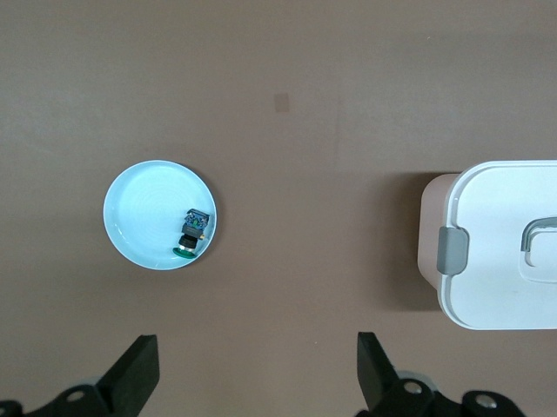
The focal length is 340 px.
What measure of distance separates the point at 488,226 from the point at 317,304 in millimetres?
308

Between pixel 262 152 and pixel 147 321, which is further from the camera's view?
pixel 147 321

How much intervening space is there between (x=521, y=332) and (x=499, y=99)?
1.425 ft

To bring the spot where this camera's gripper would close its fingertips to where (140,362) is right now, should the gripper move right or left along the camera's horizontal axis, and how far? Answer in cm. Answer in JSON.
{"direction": "left", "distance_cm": 4.4}

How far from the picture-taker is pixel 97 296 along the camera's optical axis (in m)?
0.593

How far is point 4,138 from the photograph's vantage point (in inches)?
21.45

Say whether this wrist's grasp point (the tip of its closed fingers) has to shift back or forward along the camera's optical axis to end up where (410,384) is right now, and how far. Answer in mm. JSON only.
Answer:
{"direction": "back", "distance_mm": 60}

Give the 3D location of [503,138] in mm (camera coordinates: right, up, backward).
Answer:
(383, 127, -575)

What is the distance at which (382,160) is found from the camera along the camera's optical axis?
0.574m

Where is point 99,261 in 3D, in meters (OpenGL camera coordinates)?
(-0.316, -0.086, -0.583)

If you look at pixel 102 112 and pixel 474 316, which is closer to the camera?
pixel 474 316

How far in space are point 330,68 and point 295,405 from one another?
617 millimetres

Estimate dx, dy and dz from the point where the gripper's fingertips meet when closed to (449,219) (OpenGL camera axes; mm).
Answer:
(233, 53, -279)

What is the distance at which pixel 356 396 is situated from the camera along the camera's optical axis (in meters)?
0.645

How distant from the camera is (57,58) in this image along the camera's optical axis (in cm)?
52.9

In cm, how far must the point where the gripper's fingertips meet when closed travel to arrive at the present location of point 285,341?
49.0

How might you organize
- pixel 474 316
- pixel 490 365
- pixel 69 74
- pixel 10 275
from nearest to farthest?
1. pixel 474 316
2. pixel 69 74
3. pixel 10 275
4. pixel 490 365

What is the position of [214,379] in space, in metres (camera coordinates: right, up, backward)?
(-0.125, -0.313, -0.628)

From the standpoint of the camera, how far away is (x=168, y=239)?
22.81 inches

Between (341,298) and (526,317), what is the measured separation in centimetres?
27.4

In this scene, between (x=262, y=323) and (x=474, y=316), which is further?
(x=262, y=323)

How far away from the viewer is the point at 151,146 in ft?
1.822

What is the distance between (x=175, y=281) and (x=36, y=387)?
1.086 ft

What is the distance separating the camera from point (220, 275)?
596 millimetres

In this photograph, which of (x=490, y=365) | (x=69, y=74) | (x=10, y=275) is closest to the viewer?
(x=69, y=74)

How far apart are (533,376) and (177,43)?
88.8 cm

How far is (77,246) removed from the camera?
1.893 ft
